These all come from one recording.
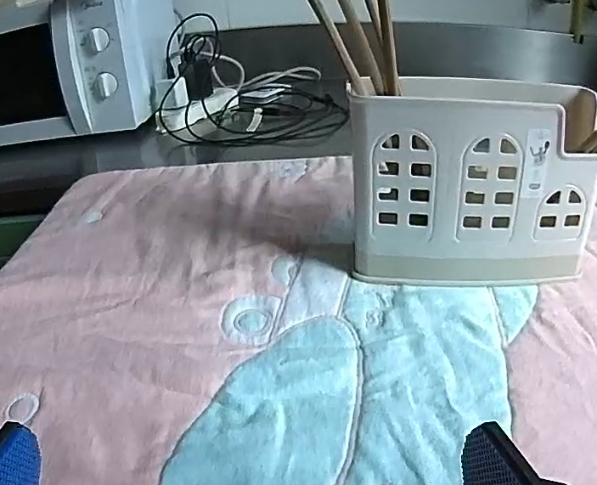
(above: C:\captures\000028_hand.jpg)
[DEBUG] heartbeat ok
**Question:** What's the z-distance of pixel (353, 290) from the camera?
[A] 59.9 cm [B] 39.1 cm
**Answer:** B

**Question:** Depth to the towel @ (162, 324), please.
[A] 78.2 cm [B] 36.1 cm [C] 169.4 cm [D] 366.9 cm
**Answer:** B

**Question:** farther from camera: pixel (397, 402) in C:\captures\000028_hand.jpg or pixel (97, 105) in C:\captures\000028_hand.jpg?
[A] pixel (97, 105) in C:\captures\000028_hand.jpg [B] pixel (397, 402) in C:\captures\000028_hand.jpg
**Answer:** A

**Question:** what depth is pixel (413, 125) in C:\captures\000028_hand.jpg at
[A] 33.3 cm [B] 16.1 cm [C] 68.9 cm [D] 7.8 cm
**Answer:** A

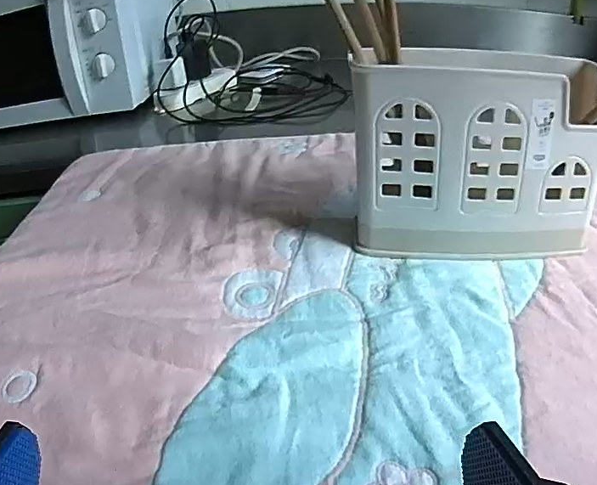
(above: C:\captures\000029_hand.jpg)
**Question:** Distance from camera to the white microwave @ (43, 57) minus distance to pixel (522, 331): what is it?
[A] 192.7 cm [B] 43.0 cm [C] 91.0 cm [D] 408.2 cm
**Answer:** B

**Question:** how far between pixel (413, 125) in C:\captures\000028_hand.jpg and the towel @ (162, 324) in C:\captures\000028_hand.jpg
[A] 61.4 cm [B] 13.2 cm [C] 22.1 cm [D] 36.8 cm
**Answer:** C

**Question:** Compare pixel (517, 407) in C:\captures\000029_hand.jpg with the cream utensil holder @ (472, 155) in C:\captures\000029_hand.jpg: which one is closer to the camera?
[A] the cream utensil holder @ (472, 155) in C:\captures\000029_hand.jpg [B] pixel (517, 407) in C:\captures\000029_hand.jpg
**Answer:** B

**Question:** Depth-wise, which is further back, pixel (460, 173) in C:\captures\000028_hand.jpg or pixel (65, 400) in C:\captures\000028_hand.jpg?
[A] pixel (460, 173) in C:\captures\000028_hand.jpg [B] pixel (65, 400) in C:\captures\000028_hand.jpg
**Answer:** A

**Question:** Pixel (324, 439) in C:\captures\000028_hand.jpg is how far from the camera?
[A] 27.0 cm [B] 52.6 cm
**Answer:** A

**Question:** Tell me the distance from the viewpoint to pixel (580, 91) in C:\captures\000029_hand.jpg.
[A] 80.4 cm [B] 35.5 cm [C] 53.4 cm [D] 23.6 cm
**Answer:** B

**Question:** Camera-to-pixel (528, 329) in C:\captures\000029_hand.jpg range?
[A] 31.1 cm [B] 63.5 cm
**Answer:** A

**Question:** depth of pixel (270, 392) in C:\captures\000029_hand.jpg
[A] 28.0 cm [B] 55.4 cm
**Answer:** A

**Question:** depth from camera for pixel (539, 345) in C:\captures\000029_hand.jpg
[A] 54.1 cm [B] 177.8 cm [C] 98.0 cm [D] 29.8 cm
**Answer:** D

